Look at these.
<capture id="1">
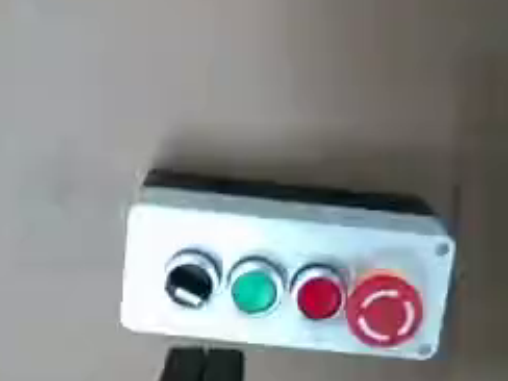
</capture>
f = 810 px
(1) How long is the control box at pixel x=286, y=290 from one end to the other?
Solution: Approximately 6.6 inches
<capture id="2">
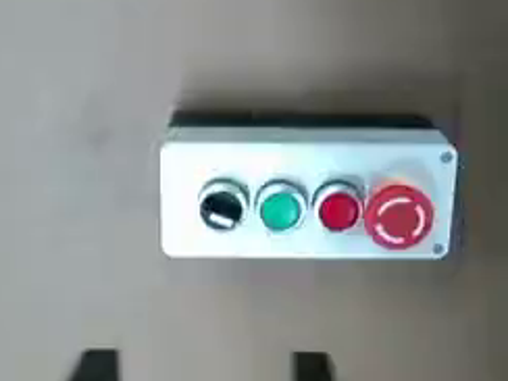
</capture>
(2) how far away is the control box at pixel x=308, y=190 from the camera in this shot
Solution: Approximately 18.3 inches
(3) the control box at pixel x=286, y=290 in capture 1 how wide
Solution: Approximately 3.1 inches
